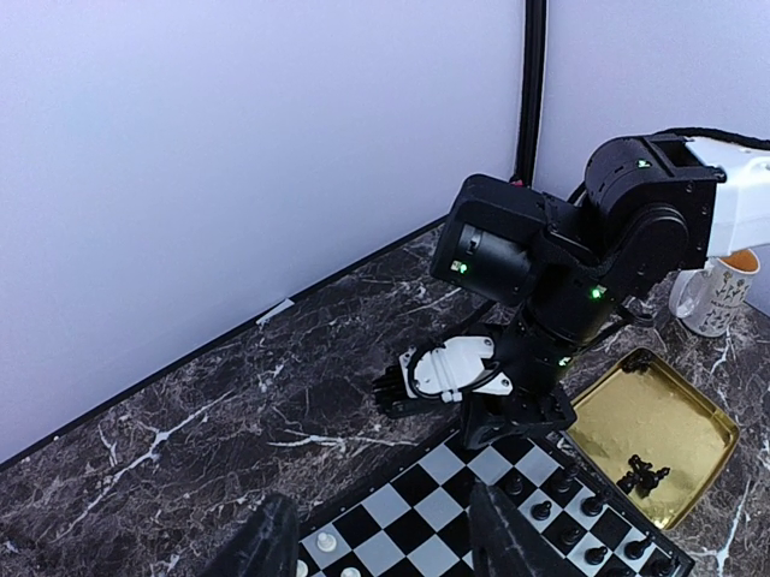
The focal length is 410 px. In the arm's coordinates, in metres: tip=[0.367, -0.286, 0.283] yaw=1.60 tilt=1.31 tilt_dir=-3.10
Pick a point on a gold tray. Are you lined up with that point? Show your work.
Gold tray: at (643, 411)
Spot straight below the gripper: below the image
Error right in the image ≈ 0.276 m
Error up in the image ≈ 0.169 m
Image right, in the arm's axes = (cos(yaw), sin(yaw)) = (cos(1.60), sin(1.60)) = (-0.029, 1.000)
Image up, in the arm's axes = (-sin(yaw), cos(yaw)) = (-1.000, -0.029)
Move = error right * image right + error up * image up = 0.276 * (-0.029, 1.000) + 0.169 * (-1.000, -0.029) = (-0.177, 0.271) m
New position = tip + move = (0.367, -0.286) + (-0.177, 0.271) = (0.190, -0.015) m
Length of the move = sqrt((-0.177)^2 + 0.271^2) = 0.324 m
Lined up (within 0.02 m)? 0.324 >= 0.02, so no
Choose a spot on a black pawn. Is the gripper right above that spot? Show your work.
Black pawn: at (594, 555)
Spot straight below the gripper: below the image
Error right in the image ≈ 0.163 m
Error up in the image ≈ 0.024 m
Image right, in the arm's axes = (cos(yaw), sin(yaw)) = (cos(1.60), sin(1.60)) = (-0.029, 1.000)
Image up, in the arm's axes = (-sin(yaw), cos(yaw)) = (-1.000, -0.029)
Move = error right * image right + error up * image up = 0.163 * (-0.029, 1.000) + 0.024 * (-1.000, -0.029) = (-0.029, 0.162) m
New position = tip + move = (0.367, -0.286) + (-0.029, 0.162) = (0.338, -0.124) m
Length of the move = sqrt((-0.029)^2 + 0.162^2) = 0.165 m
Lined up (within 0.02 m)? 0.165 >= 0.02, so no
